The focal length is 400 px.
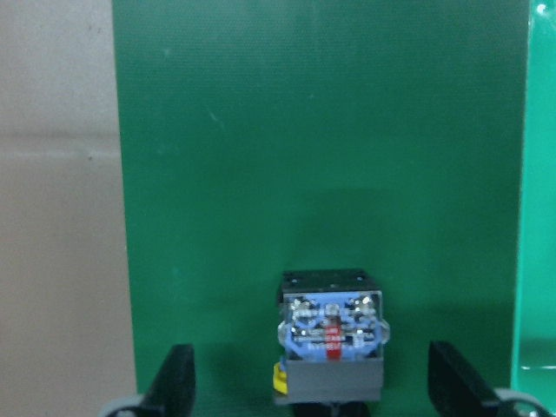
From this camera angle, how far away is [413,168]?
0.486 ft

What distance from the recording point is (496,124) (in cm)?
14.6

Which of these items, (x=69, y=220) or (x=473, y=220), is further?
(x=69, y=220)

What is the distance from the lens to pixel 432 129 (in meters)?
0.15

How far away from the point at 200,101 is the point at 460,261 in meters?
0.11

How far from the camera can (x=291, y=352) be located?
140mm

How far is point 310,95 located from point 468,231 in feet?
0.25

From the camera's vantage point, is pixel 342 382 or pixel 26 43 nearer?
pixel 342 382

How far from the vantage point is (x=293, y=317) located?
139 millimetres

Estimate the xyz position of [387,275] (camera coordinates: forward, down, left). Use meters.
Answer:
(0.153, 0.026, -0.041)

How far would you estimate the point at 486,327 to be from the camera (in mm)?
156

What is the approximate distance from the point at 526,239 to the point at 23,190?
279 millimetres

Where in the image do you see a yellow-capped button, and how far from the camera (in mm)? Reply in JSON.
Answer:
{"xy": [280, 379], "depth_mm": 148}

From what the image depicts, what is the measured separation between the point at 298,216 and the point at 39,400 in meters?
0.21

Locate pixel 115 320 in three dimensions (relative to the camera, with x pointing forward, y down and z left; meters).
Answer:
(0.232, 0.064, 0.095)

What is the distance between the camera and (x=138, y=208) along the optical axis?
15.0cm

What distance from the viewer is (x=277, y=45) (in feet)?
0.47
